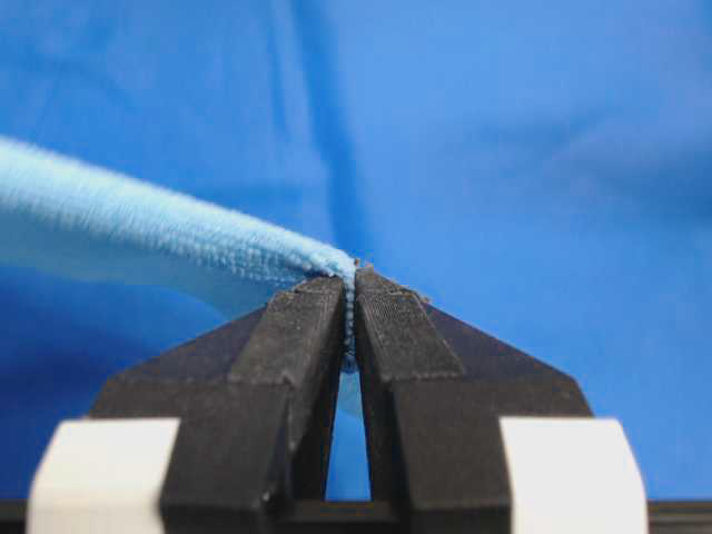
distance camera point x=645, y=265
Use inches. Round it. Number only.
13
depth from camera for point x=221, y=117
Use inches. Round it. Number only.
14
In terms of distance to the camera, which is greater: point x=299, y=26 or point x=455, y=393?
point x=299, y=26
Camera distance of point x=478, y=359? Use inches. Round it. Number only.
4
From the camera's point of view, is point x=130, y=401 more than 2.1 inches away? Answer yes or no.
Yes
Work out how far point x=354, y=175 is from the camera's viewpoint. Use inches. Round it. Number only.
14
